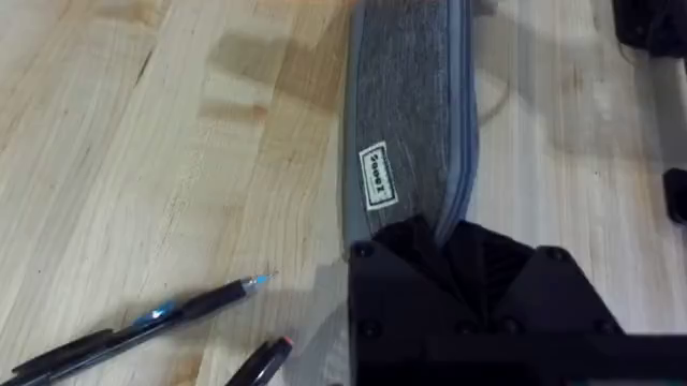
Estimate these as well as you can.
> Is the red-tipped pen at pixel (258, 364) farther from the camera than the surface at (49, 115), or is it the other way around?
surface at (49, 115)
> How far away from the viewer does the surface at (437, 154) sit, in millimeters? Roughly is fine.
198
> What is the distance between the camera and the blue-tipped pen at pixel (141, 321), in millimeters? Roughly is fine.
216
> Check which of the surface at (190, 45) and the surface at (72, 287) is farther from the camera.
surface at (190, 45)
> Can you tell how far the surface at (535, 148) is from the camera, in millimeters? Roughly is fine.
305
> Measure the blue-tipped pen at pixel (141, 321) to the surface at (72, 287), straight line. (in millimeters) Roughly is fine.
45
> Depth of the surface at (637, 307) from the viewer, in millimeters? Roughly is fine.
274
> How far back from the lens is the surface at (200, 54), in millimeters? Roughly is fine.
284
